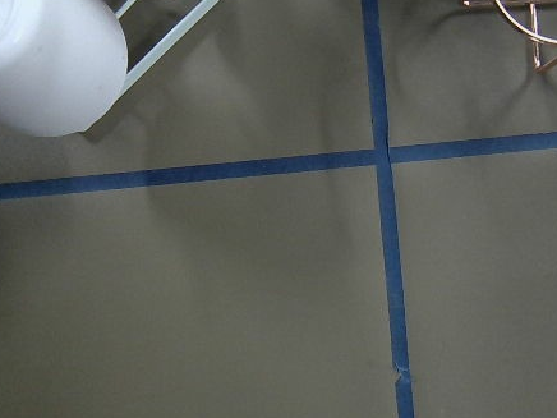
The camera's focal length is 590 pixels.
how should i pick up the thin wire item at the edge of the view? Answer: grip it gently by one of its bars so it doesn't bend.
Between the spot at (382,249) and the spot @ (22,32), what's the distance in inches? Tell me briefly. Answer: About 9.0 in apart.
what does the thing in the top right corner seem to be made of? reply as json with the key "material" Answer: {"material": "metal"}
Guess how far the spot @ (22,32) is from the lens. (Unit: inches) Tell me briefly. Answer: Estimated at 8.7 in.
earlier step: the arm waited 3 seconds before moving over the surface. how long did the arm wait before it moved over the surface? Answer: 3 seconds
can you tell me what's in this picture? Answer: a dull grey-brown surface marked with crossing blue strips, with a rounded white object at the top left and part of a coppery wire item at the top right.
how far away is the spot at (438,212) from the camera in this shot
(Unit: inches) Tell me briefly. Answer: Around 14.2 in.
